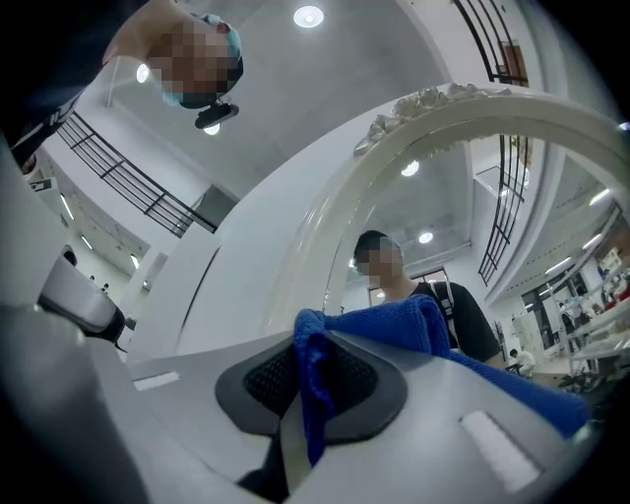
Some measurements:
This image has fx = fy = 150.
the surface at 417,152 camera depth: 18.6 centimetres
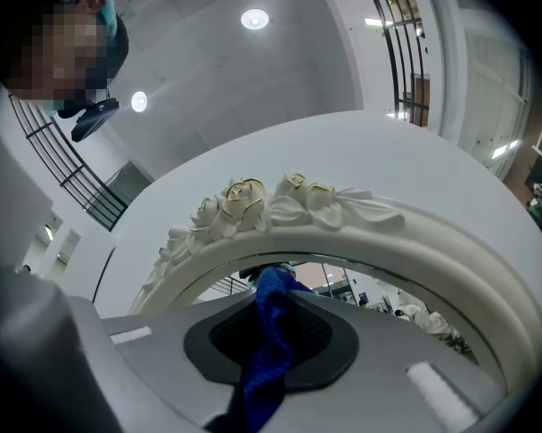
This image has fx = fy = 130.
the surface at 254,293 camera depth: 9.3 centimetres
